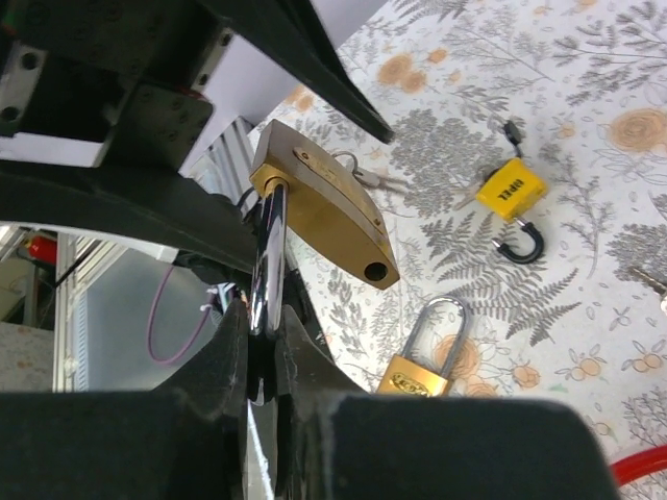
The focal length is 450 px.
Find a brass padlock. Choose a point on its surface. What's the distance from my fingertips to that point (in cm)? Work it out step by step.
Where the fingertips would meet: pixel (264, 310), depth ≈ 14.9 cm
Brass padlock: pixel (408, 379), depth ≈ 40.2 cm
Forward = object depth − fingertip depth = 40.2 − 14.9 = 25.3 cm
Right of the fingertips ≈ 12.7 cm
Down from the fingertips ≈ 9.3 cm
Straight-line distance = √(forward² + right² + down²) = √(25.3² + 12.7² + 9.3²) = 29.8 cm
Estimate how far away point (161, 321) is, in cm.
70.5
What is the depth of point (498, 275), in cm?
39.7
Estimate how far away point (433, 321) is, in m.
0.42
